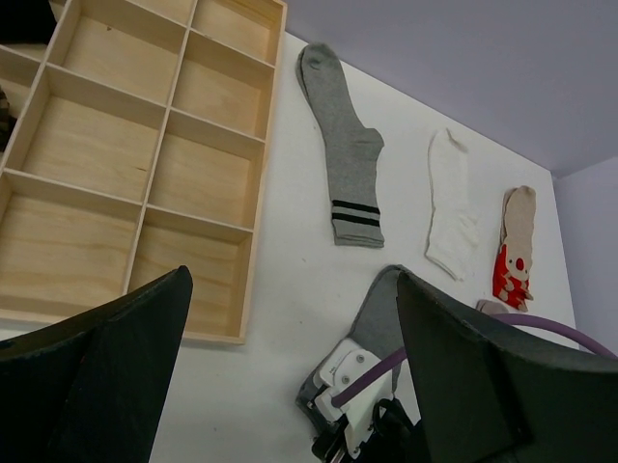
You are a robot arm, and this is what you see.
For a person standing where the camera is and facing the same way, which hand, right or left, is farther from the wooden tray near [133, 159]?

Right

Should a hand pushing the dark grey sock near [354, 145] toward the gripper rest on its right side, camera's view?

Yes

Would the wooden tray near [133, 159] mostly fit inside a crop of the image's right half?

No

